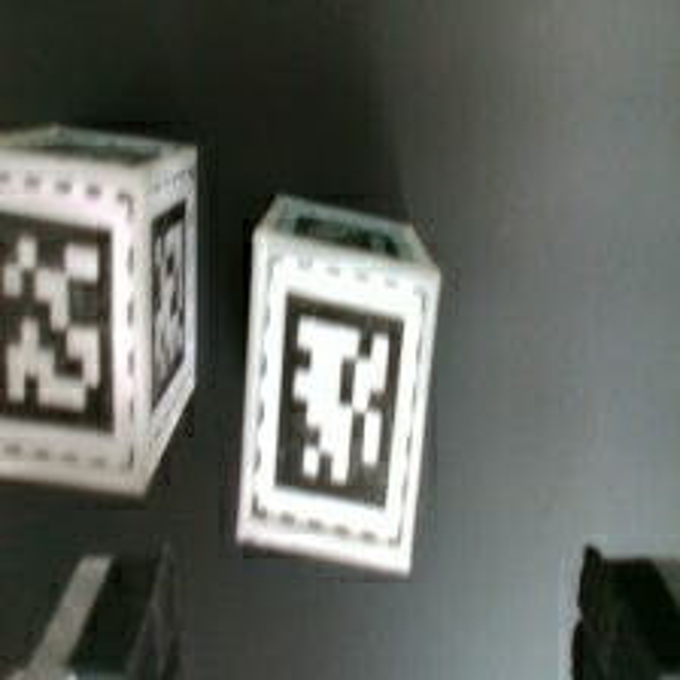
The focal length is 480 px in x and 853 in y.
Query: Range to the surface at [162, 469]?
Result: About 115 mm
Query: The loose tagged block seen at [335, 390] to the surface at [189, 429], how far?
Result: About 48 mm
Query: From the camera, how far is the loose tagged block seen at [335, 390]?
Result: About 82 mm
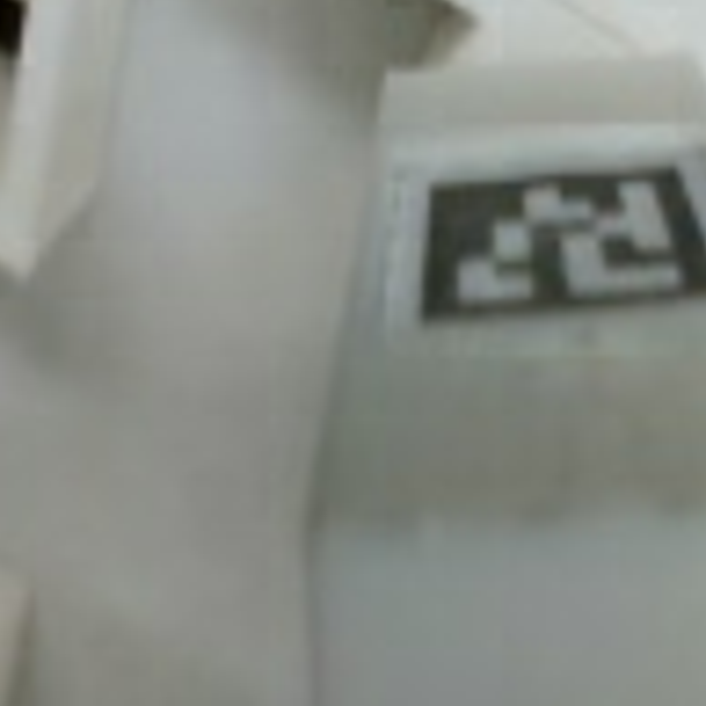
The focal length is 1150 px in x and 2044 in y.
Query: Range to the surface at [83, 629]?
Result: About 161 mm
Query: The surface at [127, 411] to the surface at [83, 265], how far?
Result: About 12 mm
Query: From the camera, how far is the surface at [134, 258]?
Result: About 152 mm
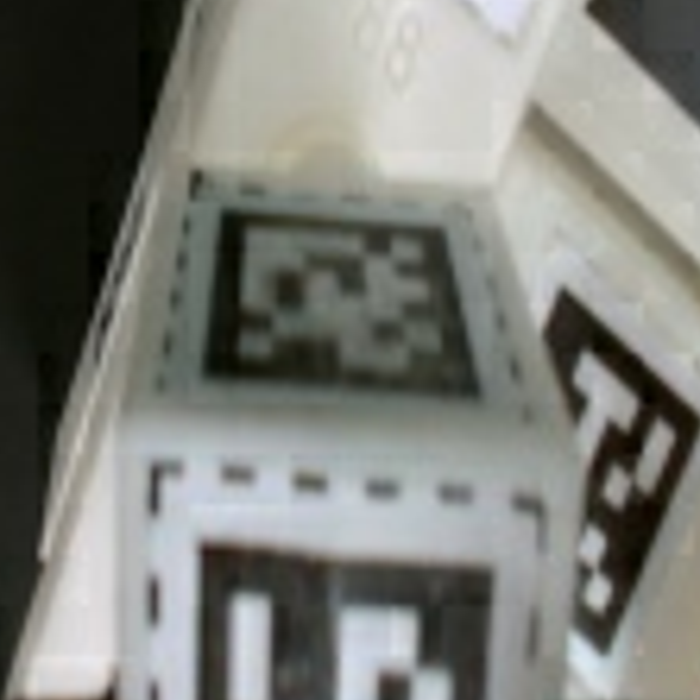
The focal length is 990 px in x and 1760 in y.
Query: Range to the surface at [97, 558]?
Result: About 114 mm
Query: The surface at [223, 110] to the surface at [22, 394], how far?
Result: About 125 mm
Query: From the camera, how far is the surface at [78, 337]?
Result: About 212 mm
